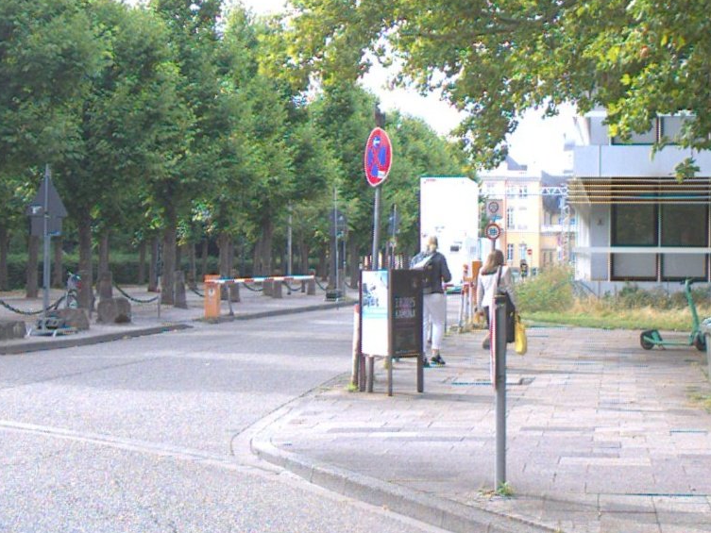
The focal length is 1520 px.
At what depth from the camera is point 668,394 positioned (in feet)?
52.3

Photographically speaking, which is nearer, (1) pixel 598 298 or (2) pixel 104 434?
(2) pixel 104 434

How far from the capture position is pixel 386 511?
9008mm

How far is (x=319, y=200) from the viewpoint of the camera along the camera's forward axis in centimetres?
6603

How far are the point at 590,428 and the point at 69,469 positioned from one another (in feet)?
14.3

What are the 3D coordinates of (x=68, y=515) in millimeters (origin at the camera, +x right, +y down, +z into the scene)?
(-1660, 1370, 8831)

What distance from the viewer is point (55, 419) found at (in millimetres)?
13865

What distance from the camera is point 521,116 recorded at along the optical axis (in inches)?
1209

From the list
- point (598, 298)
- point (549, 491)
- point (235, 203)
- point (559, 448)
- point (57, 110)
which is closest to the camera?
point (549, 491)

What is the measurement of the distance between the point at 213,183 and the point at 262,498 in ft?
116

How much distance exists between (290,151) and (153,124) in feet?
46.5

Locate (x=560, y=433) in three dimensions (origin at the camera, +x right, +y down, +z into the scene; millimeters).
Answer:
(1620, 1262, 12107)

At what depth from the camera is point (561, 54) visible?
1178 inches

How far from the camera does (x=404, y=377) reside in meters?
18.3

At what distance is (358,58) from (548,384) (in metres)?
11.2

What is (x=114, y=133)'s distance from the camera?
38.2 meters

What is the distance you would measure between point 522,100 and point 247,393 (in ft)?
48.7

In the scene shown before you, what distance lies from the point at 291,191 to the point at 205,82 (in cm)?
1487

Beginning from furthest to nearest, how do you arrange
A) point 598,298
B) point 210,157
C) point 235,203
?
point 235,203, point 210,157, point 598,298

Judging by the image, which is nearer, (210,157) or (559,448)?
(559,448)

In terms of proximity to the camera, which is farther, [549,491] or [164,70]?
[164,70]

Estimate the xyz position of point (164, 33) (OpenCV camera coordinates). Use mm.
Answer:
(-4931, -5740, 39206)

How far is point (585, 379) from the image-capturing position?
59.6ft
